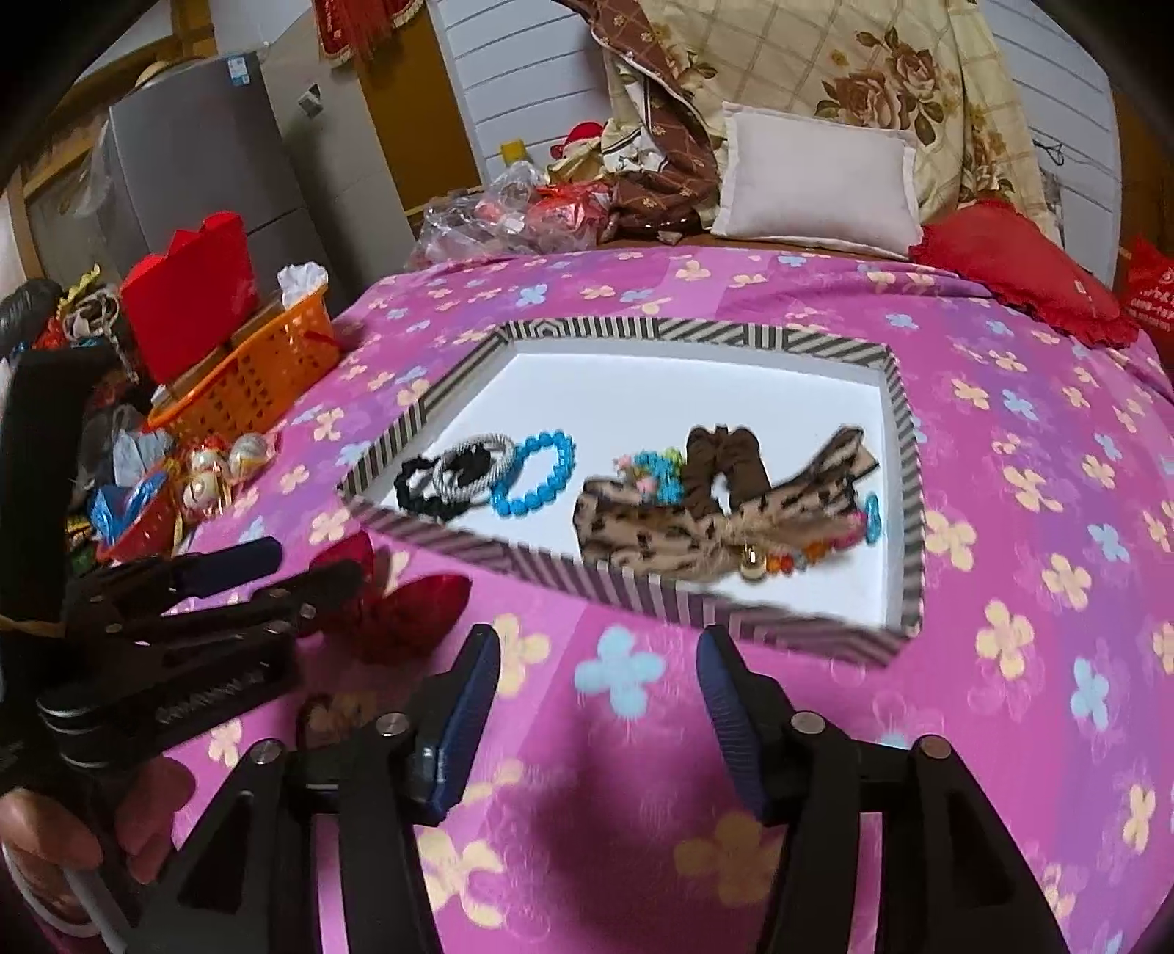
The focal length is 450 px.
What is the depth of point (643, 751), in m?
0.162
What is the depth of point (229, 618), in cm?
10.0
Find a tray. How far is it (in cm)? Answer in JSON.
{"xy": [625, 385], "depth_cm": 33.0}
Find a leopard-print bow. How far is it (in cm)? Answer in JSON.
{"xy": [621, 531], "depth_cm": 19.0}
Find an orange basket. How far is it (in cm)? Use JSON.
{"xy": [275, 365], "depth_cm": 46.3}
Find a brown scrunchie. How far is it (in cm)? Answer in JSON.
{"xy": [719, 452], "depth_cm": 22.3}
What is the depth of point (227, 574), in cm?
15.5
